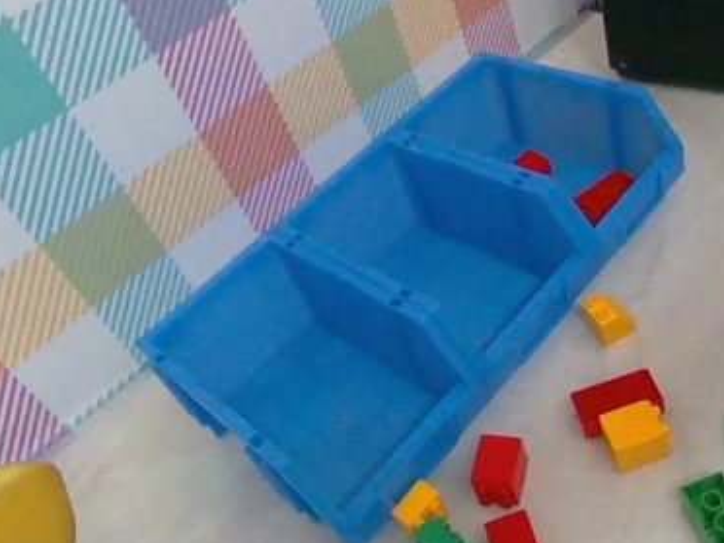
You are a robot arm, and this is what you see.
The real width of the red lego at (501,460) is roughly 0.036 m.
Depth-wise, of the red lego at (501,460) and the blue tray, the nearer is the red lego.
